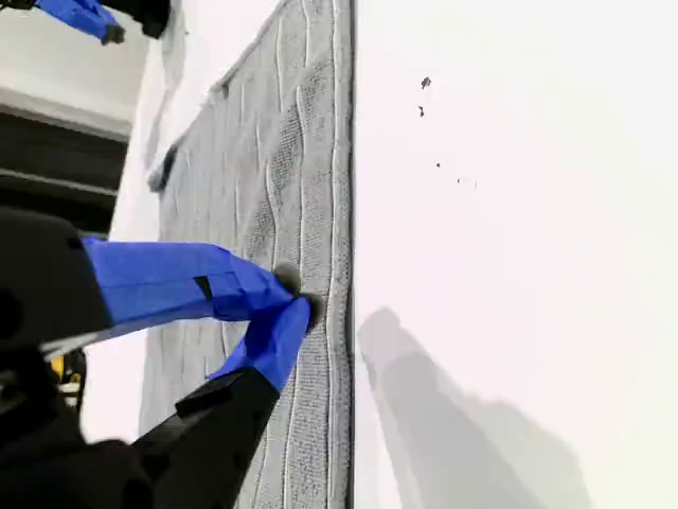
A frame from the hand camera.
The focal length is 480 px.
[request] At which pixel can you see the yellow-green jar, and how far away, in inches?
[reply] This image doesn't seem to have a yellow-green jar in it.
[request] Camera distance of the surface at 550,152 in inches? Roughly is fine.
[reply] 4 in from the camera.
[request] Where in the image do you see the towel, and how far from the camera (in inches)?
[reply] 266,159, 9 in
